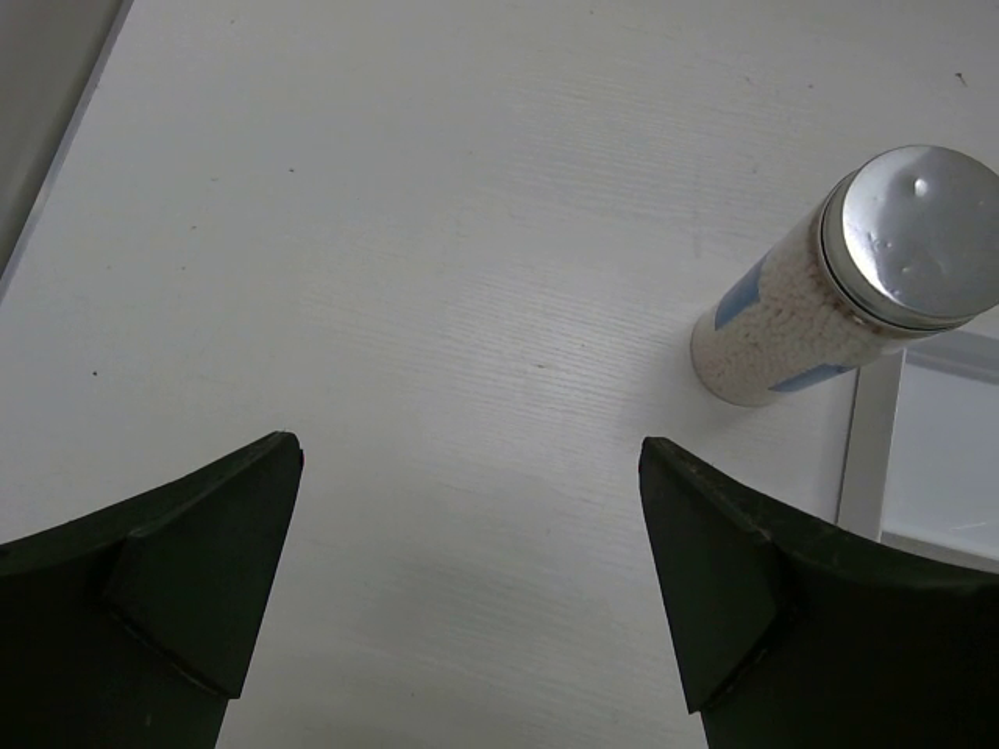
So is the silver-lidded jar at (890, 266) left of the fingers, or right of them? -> right
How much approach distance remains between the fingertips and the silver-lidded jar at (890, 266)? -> Still 6.2 centimetres.
